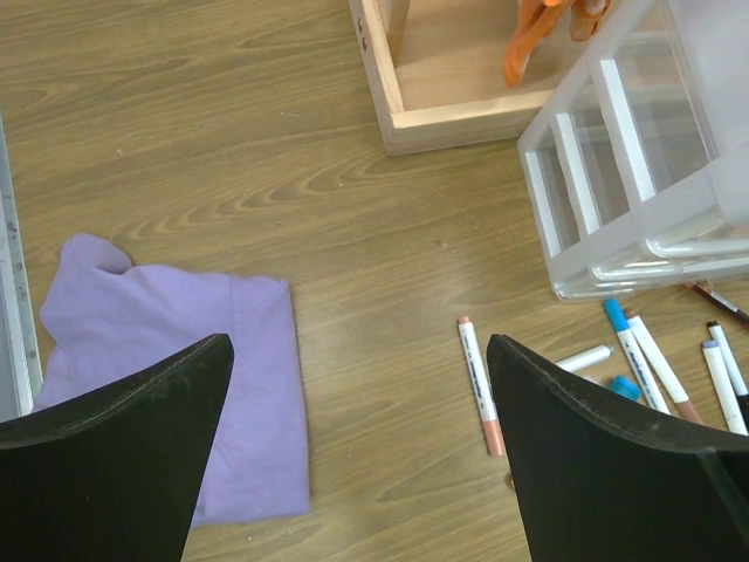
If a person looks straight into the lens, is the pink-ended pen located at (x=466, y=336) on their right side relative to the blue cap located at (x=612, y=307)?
Yes.
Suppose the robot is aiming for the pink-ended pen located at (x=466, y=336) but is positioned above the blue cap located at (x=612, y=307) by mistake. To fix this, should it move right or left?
Left.
